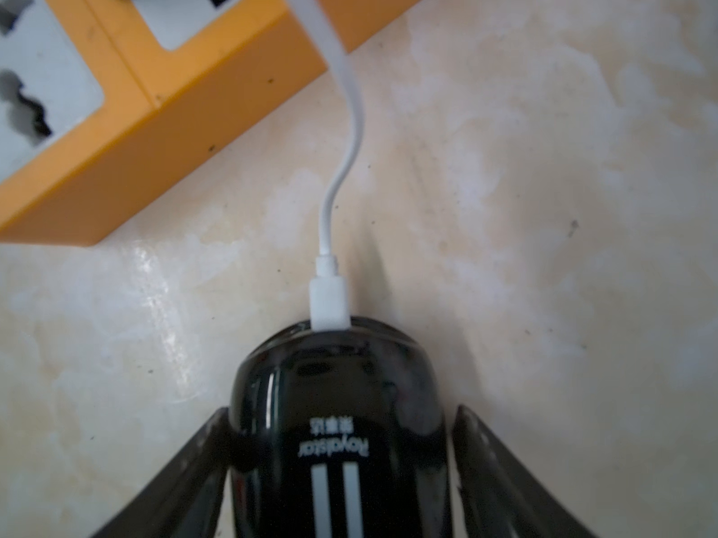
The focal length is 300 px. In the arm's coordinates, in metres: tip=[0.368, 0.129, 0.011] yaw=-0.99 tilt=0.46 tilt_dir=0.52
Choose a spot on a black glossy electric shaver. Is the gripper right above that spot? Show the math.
Black glossy electric shaver: at (338, 419)
Going straight down, the gripper lands at: (344, 429)
Offset right in the picture ≈ -0.002 m
Offset up in the picture ≈ 0.016 m
Picture right, in the arm's axes = (cos(yaw), sin(yaw)) = (cos(-0.99), sin(-0.99)) = (0.549, -0.836)
Picture up, in the arm's axes = (-sin(yaw), cos(yaw)) = (0.836, 0.549)
Move = offset right · picture right + offset up · picture up = -0.002 · (0.549, -0.836) + 0.016 · (0.836, 0.549) = (0.012, 0.010) m
Target = tip + move = (0.368, 0.129) + (0.012, 0.010) = (0.380, 0.139) m
Distance to move = √(0.012² + 0.010²) = 0.016 m
Lined up (within 0.02 m)? 0.016 < 0.02, so yes
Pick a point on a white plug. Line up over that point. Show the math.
White plug: at (329, 301)
Going straight down, the gripper lands at: (344, 429)
Offset right in the picture ≈ -0.005 m
Offset up in the picture ≈ 0.040 m
Picture right, in the arm's axes = (cos(yaw), sin(yaw)) = (cos(-0.99), sin(-0.99)) = (0.549, -0.836)
Picture up, in the arm's axes = (-sin(yaw), cos(yaw)) = (0.836, 0.549)
Move = offset right · picture right + offset up · picture up = -0.005 · (0.549, -0.836) + 0.040 · (0.836, 0.549) = (0.031, 0.026) m
Target = tip + move = (0.368, 0.129) + (0.031, 0.026) = (0.399, 0.155) m
Distance to move = √(0.031² + 0.026²) = 0.040 m
Lined up before the move (within 0.02 m)? 0.040 ≥ 0.02, so no
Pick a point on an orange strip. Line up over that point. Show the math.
Orange strip: at (65, 143)
Going straight down, the gripper lands at: (344, 429)
Offset right in the picture ≈ -0.065 m
Offset up in the picture ≈ 0.075 m
Picture right, in the arm's axes = (cos(yaw), sin(yaw)) = (cos(-0.99), sin(-0.99)) = (0.549, -0.836)
Picture up, in the arm's axes = (-sin(yaw), cos(yaw)) = (0.836, 0.549)
Move = offset right · picture right + offset up · picture up = -0.065 · (0.549, -0.836) + 0.075 · (0.836, 0.549) = (0.027, 0.096) m
Target = tip + move = (0.368, 0.129) + (0.027, 0.096) = (0.395, 0.225) m
Distance to move = √(0.027² + 0.096²) = 0.100 m
Lined up before the move (within 0.02 m)? 0.100 ≥ 0.02, so no
